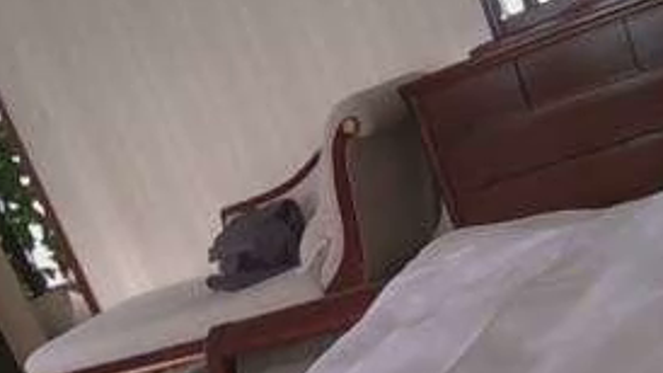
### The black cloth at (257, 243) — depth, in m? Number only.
3.498

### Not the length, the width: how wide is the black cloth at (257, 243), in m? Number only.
0.357

